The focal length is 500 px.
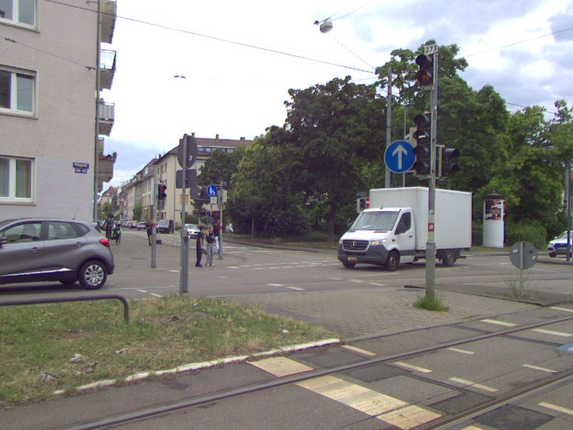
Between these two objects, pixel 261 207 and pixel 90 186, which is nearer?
pixel 90 186

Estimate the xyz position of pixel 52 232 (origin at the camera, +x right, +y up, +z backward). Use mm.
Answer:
(-5048, -359, -10222)

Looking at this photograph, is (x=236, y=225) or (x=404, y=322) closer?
(x=404, y=322)

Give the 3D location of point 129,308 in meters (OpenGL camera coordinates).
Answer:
(-2.46, -1.41, -7.54)

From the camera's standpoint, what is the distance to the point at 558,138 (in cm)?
4366

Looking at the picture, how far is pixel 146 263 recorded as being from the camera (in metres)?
17.2

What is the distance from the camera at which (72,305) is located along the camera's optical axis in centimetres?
745

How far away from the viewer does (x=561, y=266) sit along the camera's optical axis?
2085cm

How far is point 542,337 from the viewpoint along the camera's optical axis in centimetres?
720

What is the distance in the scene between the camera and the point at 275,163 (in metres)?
35.0

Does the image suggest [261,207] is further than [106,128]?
Yes

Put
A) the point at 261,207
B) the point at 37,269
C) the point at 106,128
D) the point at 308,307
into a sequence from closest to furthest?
1. the point at 308,307
2. the point at 37,269
3. the point at 106,128
4. the point at 261,207

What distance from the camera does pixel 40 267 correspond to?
9.82 m

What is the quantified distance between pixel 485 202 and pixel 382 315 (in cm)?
3496

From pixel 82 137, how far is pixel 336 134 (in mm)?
19144

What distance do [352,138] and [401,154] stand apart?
22912mm

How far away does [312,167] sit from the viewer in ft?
121

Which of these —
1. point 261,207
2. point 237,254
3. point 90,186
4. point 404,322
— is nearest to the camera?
point 404,322

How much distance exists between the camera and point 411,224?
1922 cm

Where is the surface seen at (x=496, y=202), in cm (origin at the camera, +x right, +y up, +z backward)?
(1579, 92, -4028)

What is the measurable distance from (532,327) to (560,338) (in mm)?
755

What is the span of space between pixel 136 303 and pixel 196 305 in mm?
1027

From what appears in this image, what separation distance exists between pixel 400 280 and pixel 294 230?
2918 centimetres
